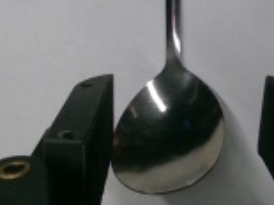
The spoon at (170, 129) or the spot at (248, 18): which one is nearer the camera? the spoon at (170, 129)
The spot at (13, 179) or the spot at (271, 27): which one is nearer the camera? the spot at (13, 179)
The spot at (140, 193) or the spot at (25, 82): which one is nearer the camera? the spot at (140, 193)
